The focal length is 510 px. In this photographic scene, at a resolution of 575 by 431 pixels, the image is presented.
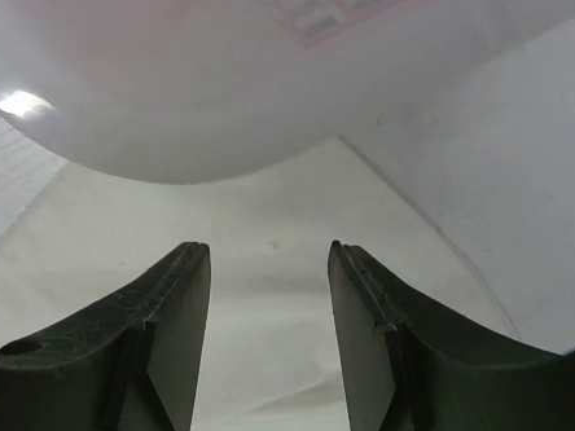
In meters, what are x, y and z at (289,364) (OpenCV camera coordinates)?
(0.001, 0.069, 0.242)

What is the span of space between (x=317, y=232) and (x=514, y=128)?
0.087m

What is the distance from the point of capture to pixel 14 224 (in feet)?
0.660

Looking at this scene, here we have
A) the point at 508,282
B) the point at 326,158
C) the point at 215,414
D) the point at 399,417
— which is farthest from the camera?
the point at 215,414

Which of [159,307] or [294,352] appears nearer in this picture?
[159,307]

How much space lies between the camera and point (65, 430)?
0.055 m

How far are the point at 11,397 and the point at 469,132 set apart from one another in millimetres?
187

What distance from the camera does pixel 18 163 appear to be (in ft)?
0.624

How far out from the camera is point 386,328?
85 millimetres

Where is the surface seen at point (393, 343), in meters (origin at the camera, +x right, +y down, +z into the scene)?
(0.016, 0.020, 0.081)

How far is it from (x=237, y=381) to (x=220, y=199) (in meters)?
0.094

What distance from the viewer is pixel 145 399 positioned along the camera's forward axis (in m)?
0.084

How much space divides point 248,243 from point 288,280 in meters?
0.025

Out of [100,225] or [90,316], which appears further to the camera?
[100,225]

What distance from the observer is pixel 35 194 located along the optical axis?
0.196m

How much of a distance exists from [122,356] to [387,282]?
5.6cm

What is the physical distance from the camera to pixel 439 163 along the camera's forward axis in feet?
0.667

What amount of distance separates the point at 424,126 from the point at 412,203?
0.033 m

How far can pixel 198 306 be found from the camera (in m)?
0.136

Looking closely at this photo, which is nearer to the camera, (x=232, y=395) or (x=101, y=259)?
(x=101, y=259)

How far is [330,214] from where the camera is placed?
0.687 ft

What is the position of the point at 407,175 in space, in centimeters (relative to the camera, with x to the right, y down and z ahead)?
(4.8, -1.6, 20.4)

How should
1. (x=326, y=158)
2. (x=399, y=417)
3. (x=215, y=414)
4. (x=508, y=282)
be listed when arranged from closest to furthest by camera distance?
(x=399, y=417)
(x=326, y=158)
(x=508, y=282)
(x=215, y=414)
